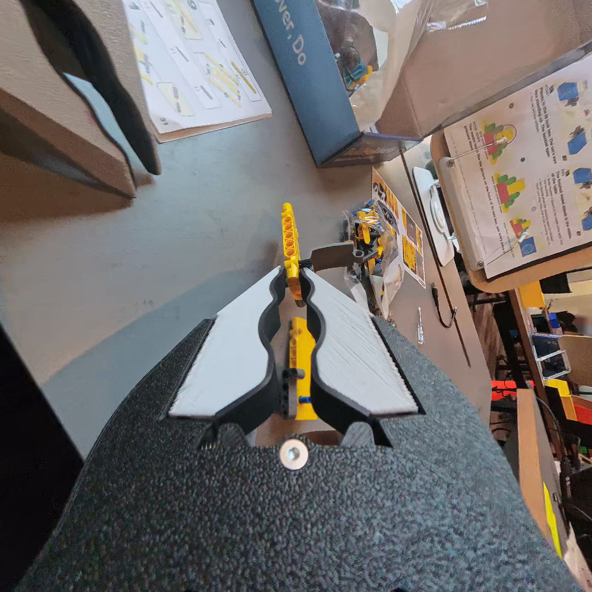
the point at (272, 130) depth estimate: 0.227 m
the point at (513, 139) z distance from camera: 0.414 m
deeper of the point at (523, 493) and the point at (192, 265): the point at (523, 493)
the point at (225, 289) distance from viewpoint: 0.163 m
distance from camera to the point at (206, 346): 0.083 m
